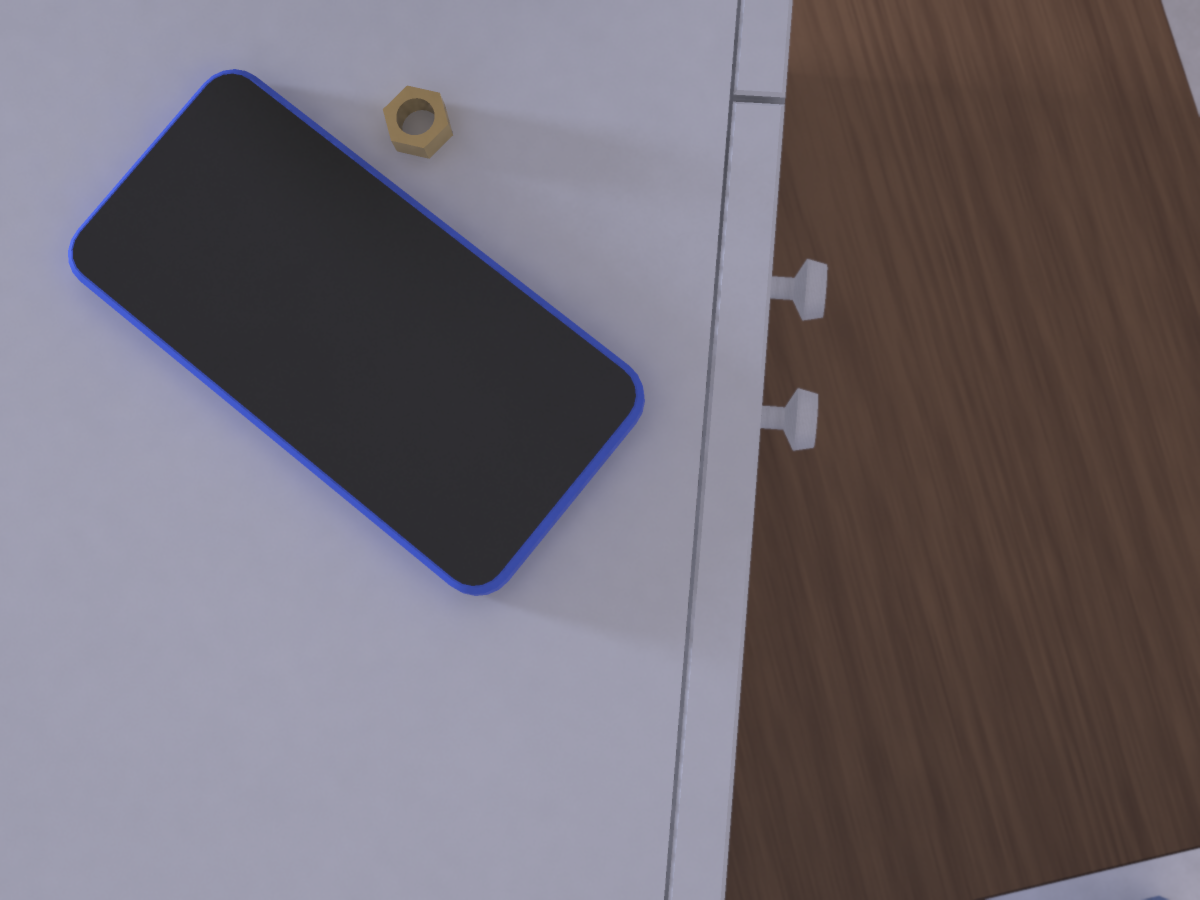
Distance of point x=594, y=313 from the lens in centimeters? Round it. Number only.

42

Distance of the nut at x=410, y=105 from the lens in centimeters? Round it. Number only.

43

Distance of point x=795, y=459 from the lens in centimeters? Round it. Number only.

101

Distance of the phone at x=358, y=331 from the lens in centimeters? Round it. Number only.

42

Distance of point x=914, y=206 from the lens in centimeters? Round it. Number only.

103

